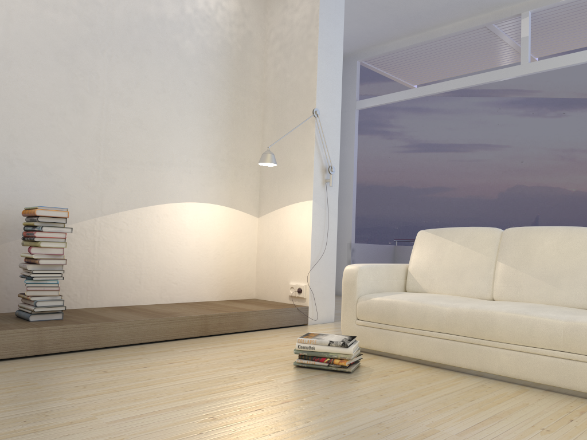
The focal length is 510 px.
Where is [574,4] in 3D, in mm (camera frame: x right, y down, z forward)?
(3142, -2405, 5680)

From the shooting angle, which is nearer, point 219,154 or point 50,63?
point 50,63

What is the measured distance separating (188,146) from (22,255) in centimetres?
167

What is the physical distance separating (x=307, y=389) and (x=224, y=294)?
237 centimetres

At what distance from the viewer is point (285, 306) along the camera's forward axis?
431 centimetres

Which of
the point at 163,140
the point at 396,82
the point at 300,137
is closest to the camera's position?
the point at 163,140

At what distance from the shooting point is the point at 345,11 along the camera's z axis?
6212 millimetres

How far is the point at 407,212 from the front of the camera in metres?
10.7

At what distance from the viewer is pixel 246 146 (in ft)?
15.9

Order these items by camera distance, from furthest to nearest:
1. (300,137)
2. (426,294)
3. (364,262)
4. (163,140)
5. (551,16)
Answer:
(364,262)
(551,16)
(300,137)
(163,140)
(426,294)

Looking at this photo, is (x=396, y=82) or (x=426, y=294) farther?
(x=396, y=82)

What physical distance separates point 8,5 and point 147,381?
8.85 ft

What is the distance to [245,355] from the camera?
3076 mm

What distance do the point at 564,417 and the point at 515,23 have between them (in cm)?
543

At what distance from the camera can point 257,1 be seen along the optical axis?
4981mm

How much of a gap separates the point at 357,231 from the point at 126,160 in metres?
7.30

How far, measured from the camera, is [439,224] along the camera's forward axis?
1062 centimetres

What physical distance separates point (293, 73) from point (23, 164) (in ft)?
8.03

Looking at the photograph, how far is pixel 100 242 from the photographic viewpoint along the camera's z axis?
3.82m

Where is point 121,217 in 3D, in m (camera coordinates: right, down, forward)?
(-1.33, -0.02, 3.95)

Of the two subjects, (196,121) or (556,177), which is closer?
(196,121)

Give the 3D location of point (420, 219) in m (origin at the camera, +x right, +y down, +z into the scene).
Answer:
(2.66, -0.01, 10.65)

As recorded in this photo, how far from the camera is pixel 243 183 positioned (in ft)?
15.8
